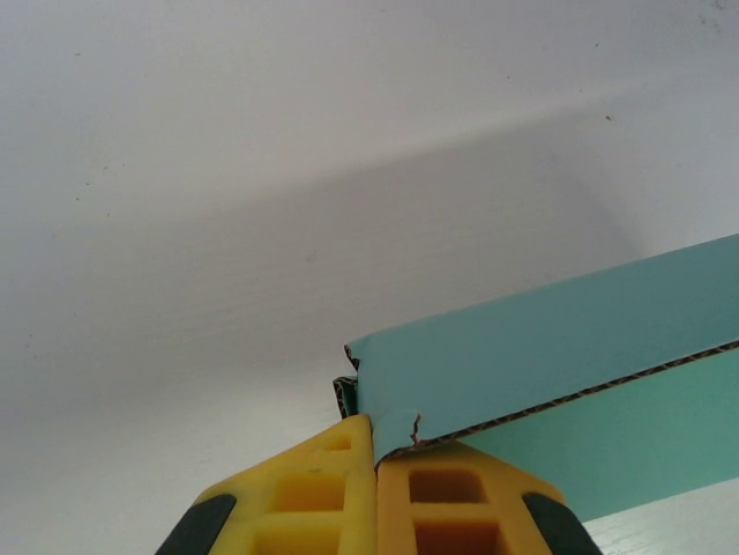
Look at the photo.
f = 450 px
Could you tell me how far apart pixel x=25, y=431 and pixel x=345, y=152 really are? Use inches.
About 7.3 inches.
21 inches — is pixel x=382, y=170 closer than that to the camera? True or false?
True.
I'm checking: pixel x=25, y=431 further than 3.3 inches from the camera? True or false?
True.
